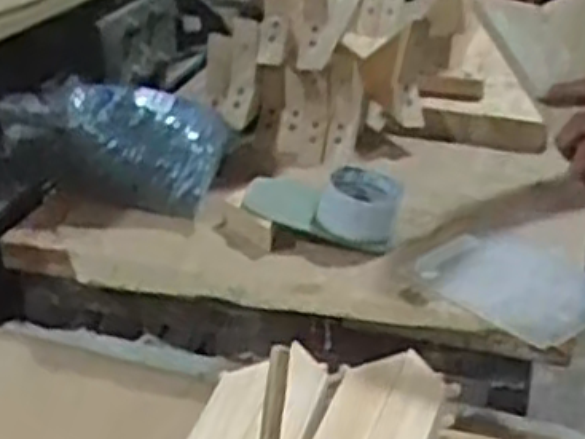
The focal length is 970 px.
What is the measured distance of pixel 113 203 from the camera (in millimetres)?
1156

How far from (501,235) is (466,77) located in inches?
15.03

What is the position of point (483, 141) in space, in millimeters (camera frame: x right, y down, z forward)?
(264, -108, 1332)

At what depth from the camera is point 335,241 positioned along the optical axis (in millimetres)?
1037

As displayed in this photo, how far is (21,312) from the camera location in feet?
3.699

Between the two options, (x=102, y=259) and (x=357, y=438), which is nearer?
(x=357, y=438)

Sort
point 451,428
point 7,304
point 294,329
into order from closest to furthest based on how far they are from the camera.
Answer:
1. point 451,428
2. point 294,329
3. point 7,304

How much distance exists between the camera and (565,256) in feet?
3.409

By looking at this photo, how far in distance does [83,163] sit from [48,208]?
9.3 cm

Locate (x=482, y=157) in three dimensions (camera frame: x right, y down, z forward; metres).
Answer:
(0.262, -0.086, 1.334)

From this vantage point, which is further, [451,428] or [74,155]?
[74,155]

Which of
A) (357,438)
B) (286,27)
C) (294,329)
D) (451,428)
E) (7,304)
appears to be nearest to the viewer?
(357,438)

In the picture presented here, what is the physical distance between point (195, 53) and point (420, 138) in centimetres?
49.2

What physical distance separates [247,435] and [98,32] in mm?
722

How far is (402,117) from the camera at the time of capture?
131.9 cm

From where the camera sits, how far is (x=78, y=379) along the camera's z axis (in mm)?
1017

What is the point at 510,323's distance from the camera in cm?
90.8

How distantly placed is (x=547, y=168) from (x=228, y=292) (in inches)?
20.31

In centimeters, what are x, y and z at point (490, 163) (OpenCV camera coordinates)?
(27.1, -7.7, 132.3)

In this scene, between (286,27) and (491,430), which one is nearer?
(491,430)

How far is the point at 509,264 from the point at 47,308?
0.517m

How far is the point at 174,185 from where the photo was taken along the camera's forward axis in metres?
1.117

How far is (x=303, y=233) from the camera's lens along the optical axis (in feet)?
3.434
